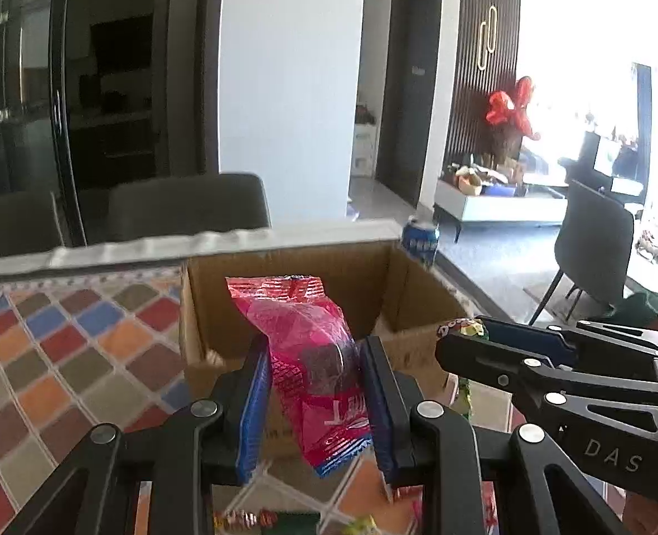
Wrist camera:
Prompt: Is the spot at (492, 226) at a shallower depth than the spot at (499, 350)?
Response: no

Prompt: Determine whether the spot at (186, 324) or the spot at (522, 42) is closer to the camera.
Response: spot at (186, 324)

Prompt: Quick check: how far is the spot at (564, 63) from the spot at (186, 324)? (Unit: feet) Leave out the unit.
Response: 12.0

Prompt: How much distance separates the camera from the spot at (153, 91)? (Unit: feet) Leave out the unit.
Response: 4.3

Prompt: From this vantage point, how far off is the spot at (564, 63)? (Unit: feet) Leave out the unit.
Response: 7.3

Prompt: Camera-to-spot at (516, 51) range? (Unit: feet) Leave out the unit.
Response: 6.9

